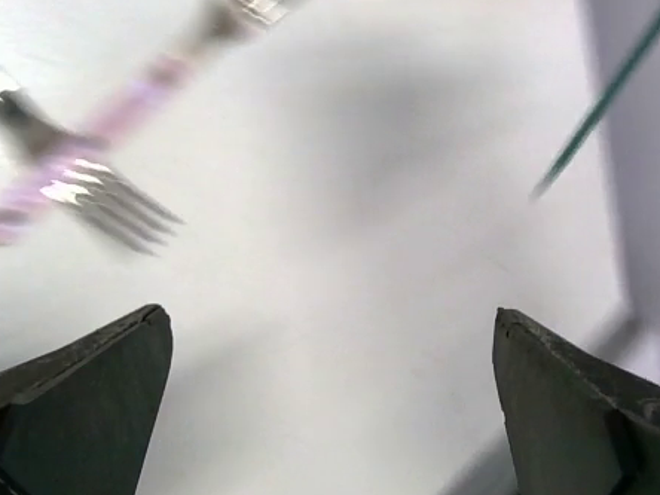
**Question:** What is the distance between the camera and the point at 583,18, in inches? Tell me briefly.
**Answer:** The point at 583,18 sits about 21.9 in away.

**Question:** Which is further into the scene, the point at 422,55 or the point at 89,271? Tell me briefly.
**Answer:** The point at 422,55 is the farther one.

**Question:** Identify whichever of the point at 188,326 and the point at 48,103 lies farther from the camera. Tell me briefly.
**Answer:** The point at 188,326 is farther.

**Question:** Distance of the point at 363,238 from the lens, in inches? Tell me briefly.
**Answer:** 14.3 in, roughly.

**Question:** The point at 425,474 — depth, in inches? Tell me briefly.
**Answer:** Approximately 16.2 in.

